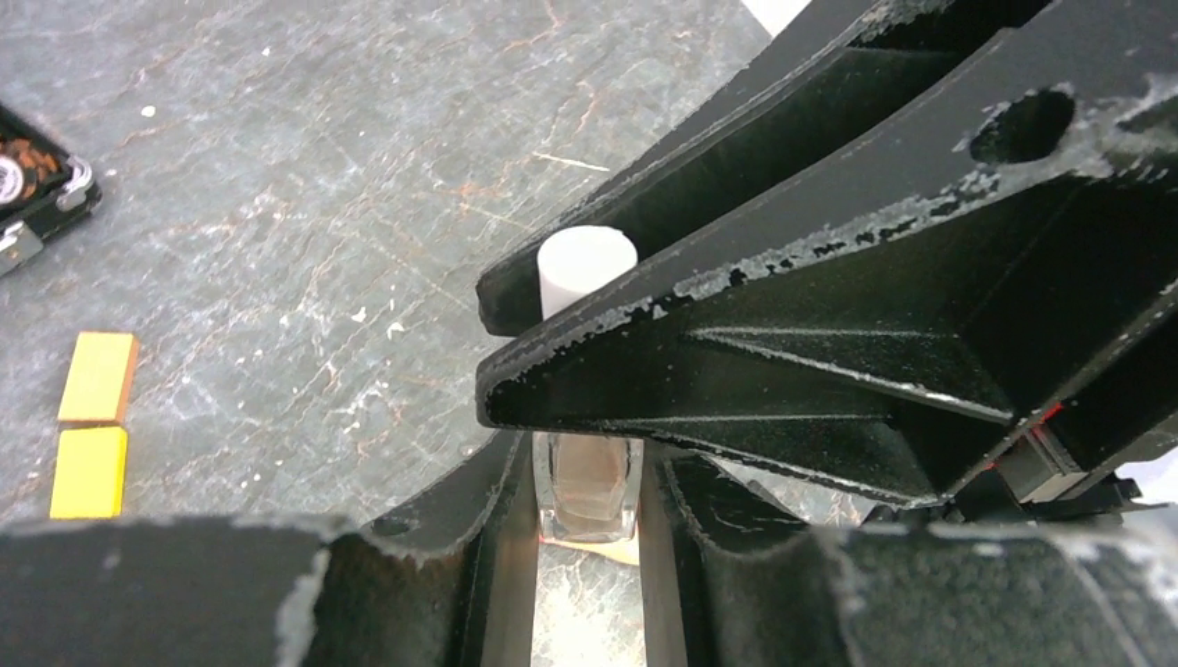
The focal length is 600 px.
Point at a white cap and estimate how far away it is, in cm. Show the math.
Position in the image: (586, 256)
Endpoints: (540, 282), (622, 234)
Size in the image = sqrt((622 - 540)**2 + (282 - 234)**2) = 95 px
True size ~ 1.5 cm
Depth = focal length * true size / size in the image = 600 * 1.5 / 95 = 9.5 cm
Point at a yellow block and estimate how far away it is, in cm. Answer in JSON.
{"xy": [92, 448], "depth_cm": 31.1}
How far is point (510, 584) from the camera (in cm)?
7.4
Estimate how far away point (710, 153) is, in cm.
9.8
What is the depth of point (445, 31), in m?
0.536
